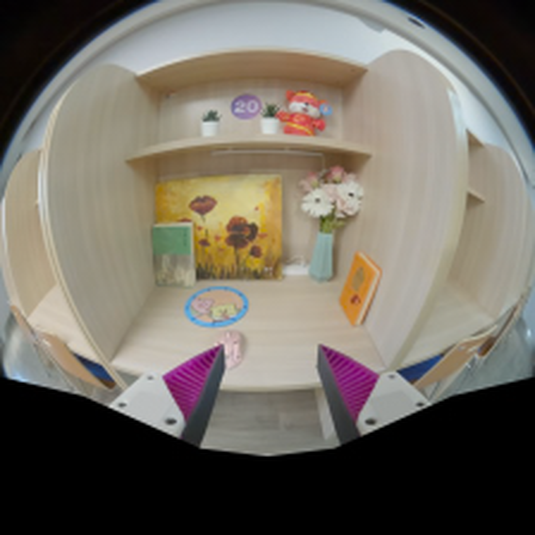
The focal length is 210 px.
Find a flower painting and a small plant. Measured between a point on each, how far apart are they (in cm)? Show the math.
Flower painting: pixel (220, 228), depth: about 75.5 cm
Small plant: pixel (208, 118), depth: about 47.8 cm
Offset in the image plane: about 29.1 cm
Depth offset = 75.5 - 47.8 = 27.7 cm
Total distance = sqrt(offset in the image plane^2 + depth offset^2) = sqrt(29.1^2 + 27.7^2) = 40.2 cm
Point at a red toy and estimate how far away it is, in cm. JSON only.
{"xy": [302, 111], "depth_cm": 54.2}
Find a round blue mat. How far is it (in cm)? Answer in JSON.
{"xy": [218, 306], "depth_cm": 66.5}
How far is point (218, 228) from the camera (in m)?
0.755
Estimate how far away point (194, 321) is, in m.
0.602
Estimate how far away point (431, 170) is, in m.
0.264
